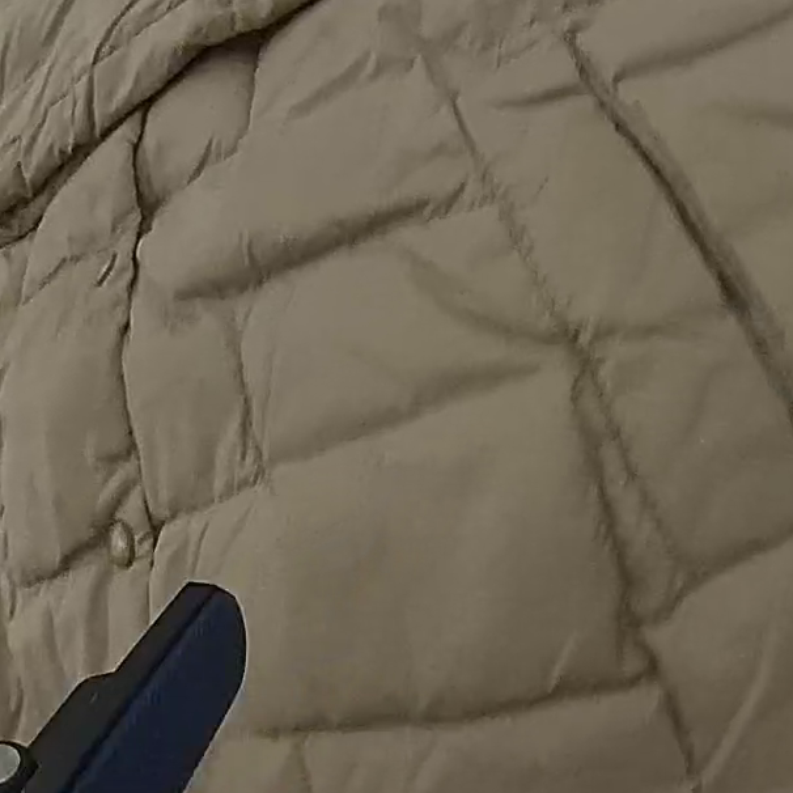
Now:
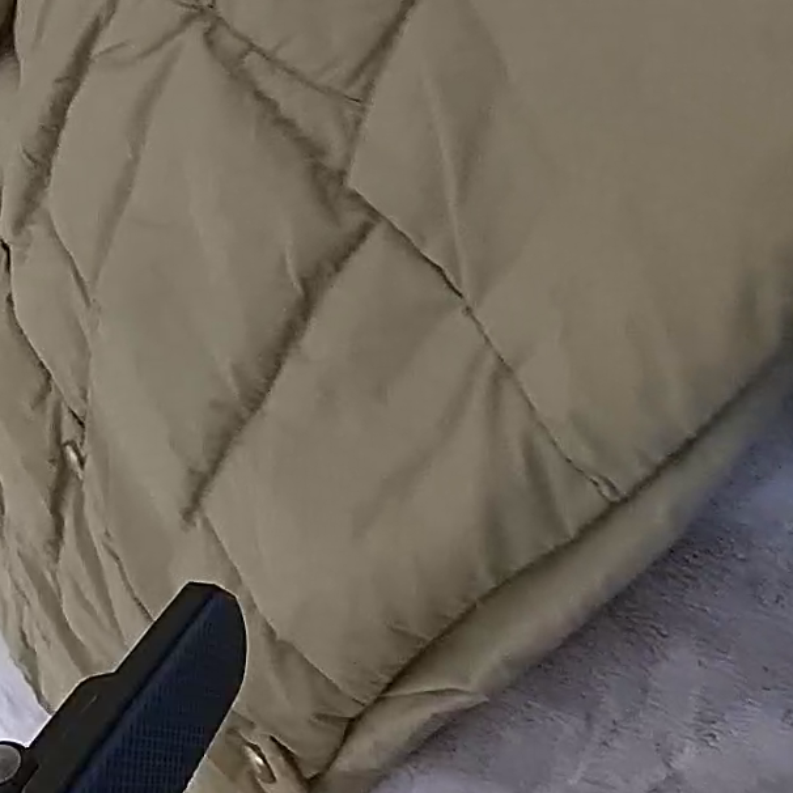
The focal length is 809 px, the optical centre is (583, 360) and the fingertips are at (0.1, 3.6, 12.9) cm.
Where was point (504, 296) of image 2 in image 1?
out of view
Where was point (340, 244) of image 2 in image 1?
[612, 676]
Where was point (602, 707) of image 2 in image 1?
out of view
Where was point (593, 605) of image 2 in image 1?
out of view
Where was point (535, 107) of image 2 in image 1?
out of view
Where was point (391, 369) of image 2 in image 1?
out of view
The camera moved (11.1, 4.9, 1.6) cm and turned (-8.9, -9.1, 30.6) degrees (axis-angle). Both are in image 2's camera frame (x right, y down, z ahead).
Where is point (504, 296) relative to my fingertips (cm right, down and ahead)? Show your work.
Same point in image 1: out of view, so can't triangulate
Depth by eye: about 13.9 cm
Right of the camera = (x - centre x) * depth / focal length = (504 - 583) * 13.9 / 809 = -1.4 cm
Down from the camera = (y - centre y) * depth / focal length = (296 - 360) * 13.9 / 809 = -1.1 cm
Offset = (right, down, depth) - fingertips = (-1.4, -1.1, 13.9) - (0.1, 3.6, 12.9) = (-1.5, -4.7, 1.0) cm
Would the fingertips close on that exact spot? no
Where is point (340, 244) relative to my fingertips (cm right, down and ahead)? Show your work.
Same point in image 1: (612, 676)
Lens distortion: noticeable, but triangulation still works here
With the camera's turn undone = (612, 676) rotated by (8.9, 9.1, -30.6) degrees = (857, 461)
Disparity in x = 857 - 340 = 517 px
Pixels from centre = 857 - 583 = 274 px
Depth = (focal length * move right - pixels from centre * move ahead) / disparity = (809 * 11.1 - 274 * 1.6) / 517 = (8979.9 - 438.4) / 517 = 8541.5 / 517 = 16.5 cm
Right of the camera: about -5.1 cm
Down from the camera: about -2.5 cm
Offset = (right, down, depth) - fingertips = (-5.1, -2.5, 16.5) - (0.1, 3.6, 12.9) = (-5.2, -6.1, 3.6) cm
Would the fingertips close on that exact spot? no
